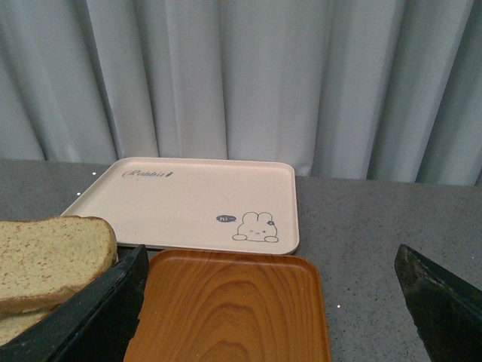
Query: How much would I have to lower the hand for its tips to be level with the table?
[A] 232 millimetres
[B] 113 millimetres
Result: A
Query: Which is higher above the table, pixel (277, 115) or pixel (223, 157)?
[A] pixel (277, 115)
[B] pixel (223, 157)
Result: A
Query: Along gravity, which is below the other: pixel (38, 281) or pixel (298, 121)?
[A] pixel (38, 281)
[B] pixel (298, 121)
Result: A
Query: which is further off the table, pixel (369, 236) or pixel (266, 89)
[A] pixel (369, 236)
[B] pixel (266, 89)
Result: B
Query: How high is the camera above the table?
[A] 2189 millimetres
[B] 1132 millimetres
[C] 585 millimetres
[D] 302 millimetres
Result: D
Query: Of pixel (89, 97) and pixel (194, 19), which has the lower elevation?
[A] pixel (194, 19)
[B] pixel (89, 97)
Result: B
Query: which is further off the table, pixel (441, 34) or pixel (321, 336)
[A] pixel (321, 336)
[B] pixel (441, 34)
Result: B
